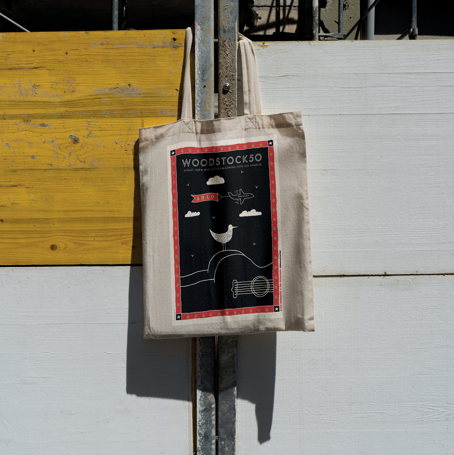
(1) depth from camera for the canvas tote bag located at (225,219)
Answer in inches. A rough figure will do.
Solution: 45 inches
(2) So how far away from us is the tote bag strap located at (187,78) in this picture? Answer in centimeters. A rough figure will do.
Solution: 119 centimeters
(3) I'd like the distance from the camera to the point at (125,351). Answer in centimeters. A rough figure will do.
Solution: 121 centimeters
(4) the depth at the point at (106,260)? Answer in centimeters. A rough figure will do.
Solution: 121 centimeters
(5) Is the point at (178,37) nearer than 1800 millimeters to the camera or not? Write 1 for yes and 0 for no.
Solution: 1
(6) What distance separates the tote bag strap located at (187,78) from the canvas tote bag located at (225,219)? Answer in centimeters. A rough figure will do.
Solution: 33 centimeters
